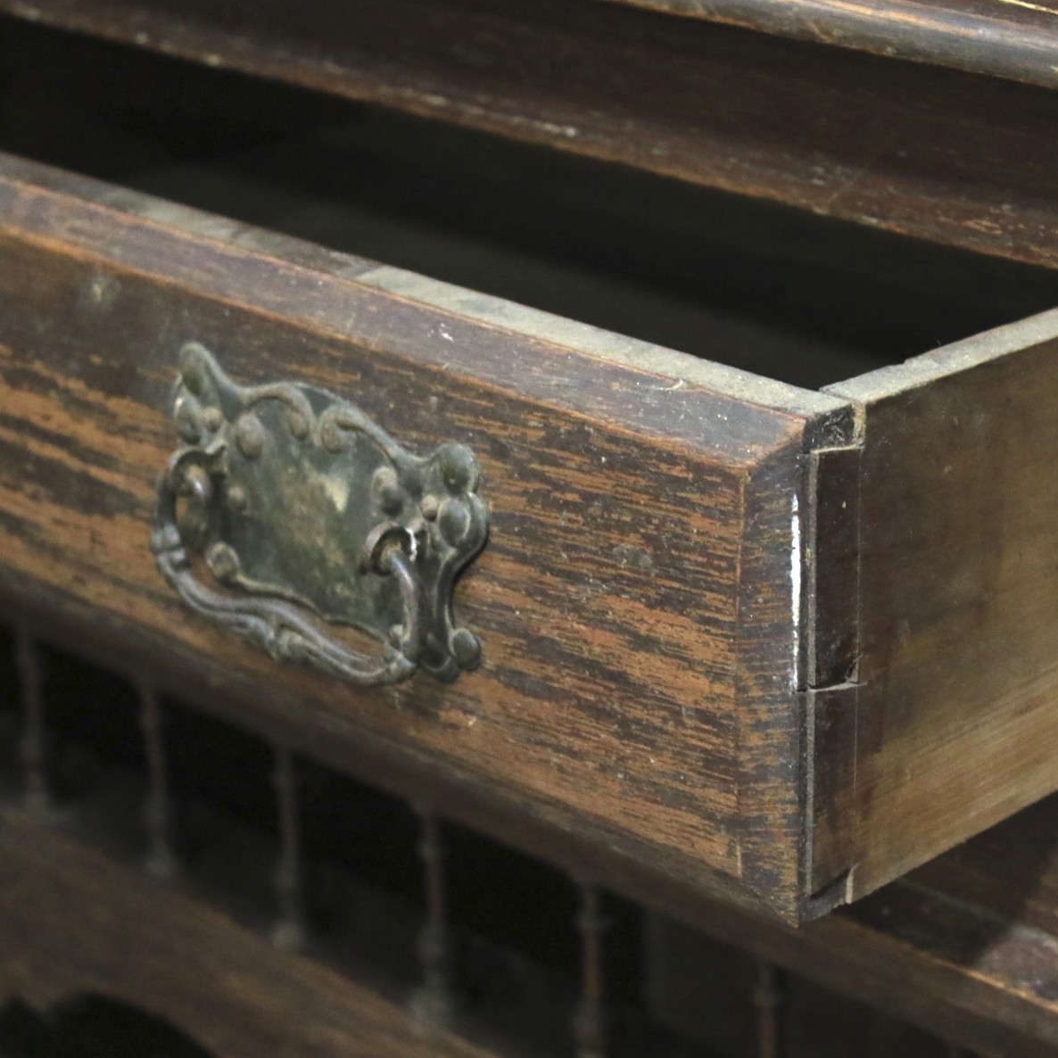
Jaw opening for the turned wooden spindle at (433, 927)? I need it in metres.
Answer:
around 0.008 metres
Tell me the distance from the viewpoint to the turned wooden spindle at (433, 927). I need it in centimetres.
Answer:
around 92.0 centimetres
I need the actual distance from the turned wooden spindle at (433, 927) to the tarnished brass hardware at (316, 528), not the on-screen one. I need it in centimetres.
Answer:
around 24.8 centimetres
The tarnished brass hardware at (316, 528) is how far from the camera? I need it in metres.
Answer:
around 0.699 metres
